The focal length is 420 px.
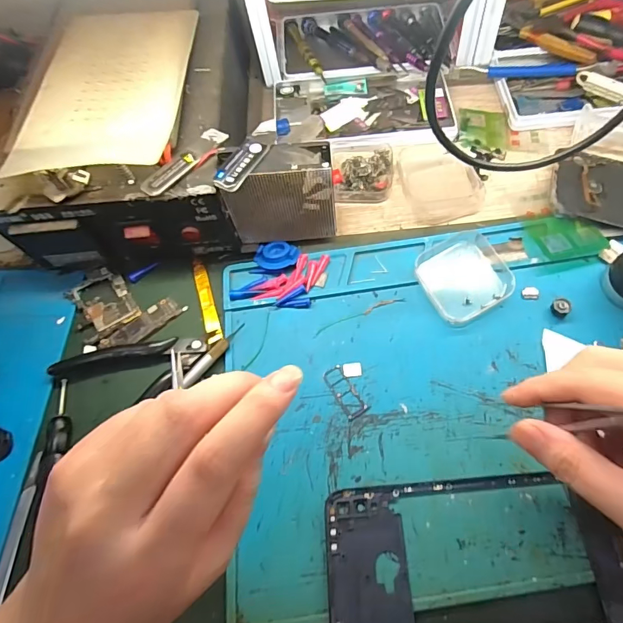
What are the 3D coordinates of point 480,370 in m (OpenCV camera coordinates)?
(0.124, 0.042, 0.301)

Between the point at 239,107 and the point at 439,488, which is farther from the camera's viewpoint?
the point at 239,107

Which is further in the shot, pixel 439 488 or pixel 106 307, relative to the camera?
pixel 106 307

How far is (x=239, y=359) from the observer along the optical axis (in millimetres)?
326

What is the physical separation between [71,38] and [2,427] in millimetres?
296

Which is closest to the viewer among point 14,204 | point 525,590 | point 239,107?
point 525,590

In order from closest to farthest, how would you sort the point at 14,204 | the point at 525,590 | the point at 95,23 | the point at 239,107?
the point at 525,590
the point at 14,204
the point at 95,23
the point at 239,107

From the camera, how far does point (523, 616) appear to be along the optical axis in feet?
0.794

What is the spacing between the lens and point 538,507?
10.30 inches

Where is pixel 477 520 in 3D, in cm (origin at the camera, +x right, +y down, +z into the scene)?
(10.5, 13.0, 26.4)

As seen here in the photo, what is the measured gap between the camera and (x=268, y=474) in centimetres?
29.1

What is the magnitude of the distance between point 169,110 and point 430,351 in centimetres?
25.1

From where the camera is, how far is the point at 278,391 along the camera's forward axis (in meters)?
0.178

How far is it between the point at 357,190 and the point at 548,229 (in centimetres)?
16.5

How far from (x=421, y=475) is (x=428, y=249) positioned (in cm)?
17.0

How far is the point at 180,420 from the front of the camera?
16.8 cm

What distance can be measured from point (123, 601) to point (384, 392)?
18.9 centimetres

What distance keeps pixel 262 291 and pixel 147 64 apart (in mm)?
189

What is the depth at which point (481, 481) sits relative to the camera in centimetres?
26.9

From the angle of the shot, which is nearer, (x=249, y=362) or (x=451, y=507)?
(x=451, y=507)

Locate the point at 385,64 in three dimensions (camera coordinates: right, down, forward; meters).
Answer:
(0.077, -0.252, 0.412)

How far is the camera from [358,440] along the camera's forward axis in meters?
0.293

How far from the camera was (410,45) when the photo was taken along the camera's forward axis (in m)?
0.429
